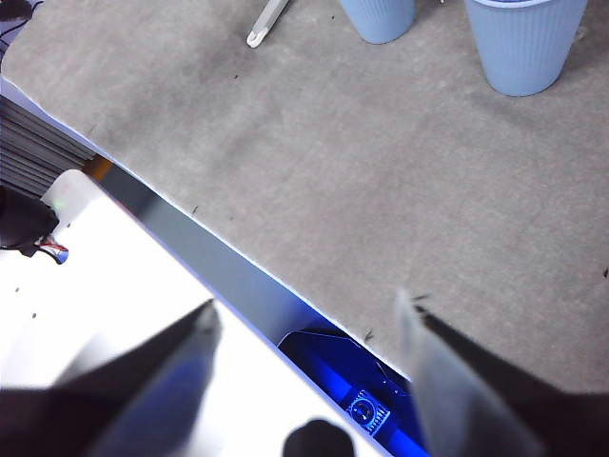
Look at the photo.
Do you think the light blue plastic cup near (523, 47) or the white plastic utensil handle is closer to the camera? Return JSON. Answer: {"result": "light blue plastic cup"}
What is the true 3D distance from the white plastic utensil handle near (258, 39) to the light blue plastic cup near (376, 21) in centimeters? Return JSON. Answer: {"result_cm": 14.8}
